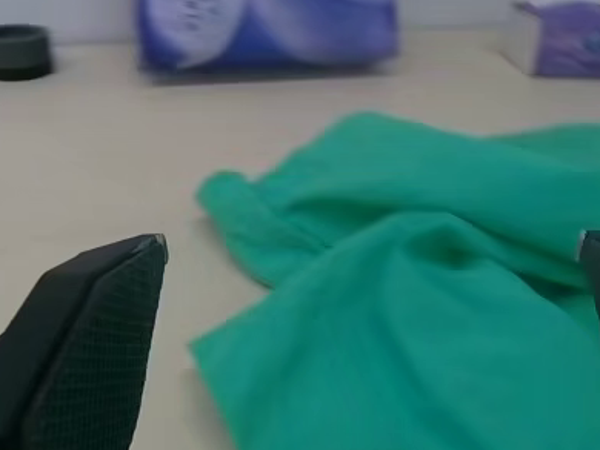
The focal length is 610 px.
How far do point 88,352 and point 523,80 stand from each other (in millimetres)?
617

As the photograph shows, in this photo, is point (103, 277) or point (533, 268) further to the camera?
point (533, 268)

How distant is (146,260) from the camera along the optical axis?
0.096m

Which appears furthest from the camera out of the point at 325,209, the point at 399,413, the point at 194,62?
the point at 194,62

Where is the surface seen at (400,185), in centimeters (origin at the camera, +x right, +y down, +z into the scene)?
(4.6, -1.8, 27.3)

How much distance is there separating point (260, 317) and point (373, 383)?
0.159ft

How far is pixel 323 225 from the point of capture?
0.956ft

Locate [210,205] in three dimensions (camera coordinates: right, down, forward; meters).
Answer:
(-0.046, -0.011, 0.319)

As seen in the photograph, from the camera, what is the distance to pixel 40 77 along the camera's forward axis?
533 mm

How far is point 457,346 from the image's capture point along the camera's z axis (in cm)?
22.1

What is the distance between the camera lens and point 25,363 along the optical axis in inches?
2.61

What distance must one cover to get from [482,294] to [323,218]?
0.280 feet

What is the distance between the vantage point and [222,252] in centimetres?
31.2

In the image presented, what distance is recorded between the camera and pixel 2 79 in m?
0.521

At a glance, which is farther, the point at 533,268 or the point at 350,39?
the point at 350,39

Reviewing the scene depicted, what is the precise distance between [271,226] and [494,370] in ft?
0.412

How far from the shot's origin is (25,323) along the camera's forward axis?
7.2 cm

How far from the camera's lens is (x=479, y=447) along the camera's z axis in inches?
7.40

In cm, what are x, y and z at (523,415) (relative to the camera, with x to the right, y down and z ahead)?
(7.2, 6.2, 19.5)

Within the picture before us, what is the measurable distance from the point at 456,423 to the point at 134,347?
13.8 cm

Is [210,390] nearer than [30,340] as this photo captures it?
No

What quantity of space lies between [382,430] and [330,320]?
0.050 metres

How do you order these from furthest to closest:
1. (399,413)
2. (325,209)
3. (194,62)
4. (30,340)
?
(194,62)
(325,209)
(399,413)
(30,340)
